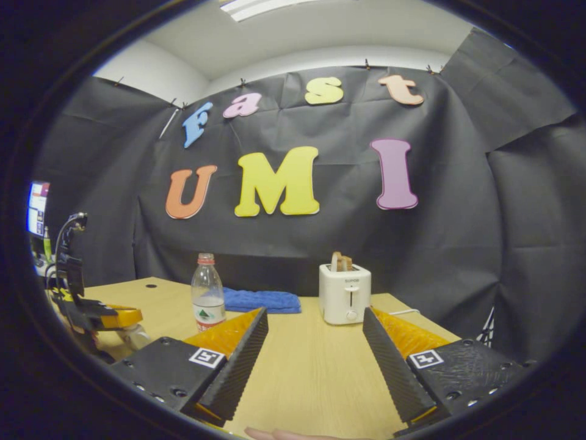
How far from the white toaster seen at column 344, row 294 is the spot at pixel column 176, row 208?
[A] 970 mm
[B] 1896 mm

[A] 970 mm

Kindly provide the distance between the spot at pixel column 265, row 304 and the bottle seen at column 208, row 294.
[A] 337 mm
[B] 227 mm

[A] 337 mm

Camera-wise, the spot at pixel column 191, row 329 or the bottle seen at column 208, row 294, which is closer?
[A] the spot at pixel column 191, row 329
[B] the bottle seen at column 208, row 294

[B] the bottle seen at column 208, row 294

